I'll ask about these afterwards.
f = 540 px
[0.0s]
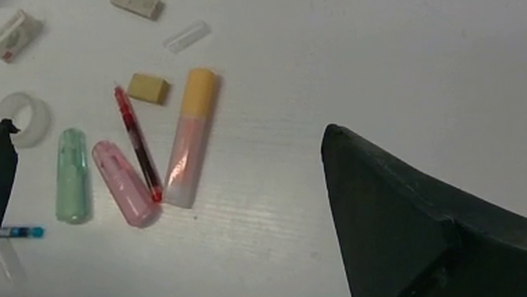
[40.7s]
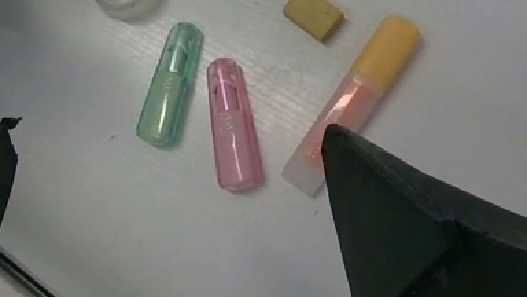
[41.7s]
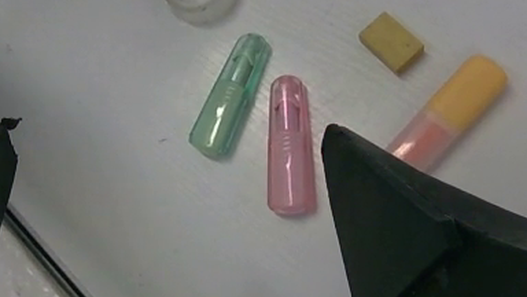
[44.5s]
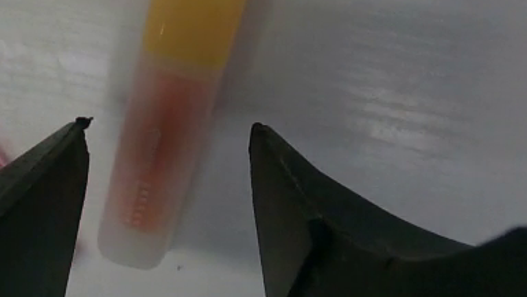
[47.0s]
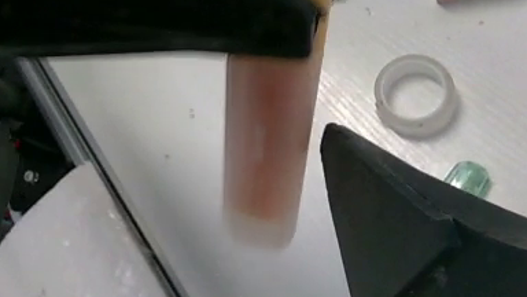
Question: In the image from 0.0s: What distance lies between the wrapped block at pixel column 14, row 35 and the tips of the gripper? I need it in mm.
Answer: 439

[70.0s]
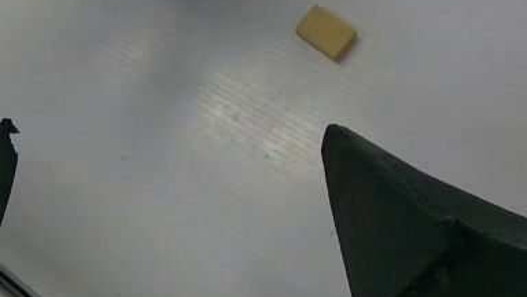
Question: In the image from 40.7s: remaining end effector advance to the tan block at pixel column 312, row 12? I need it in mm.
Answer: 164

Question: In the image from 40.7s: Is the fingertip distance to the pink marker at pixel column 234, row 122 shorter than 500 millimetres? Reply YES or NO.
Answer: YES

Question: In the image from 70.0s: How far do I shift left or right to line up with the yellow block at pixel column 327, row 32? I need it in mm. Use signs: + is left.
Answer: -92

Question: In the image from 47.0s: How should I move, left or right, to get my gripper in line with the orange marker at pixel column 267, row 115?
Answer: right

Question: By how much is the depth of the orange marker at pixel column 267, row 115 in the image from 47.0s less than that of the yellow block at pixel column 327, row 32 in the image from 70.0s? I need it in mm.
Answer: 207

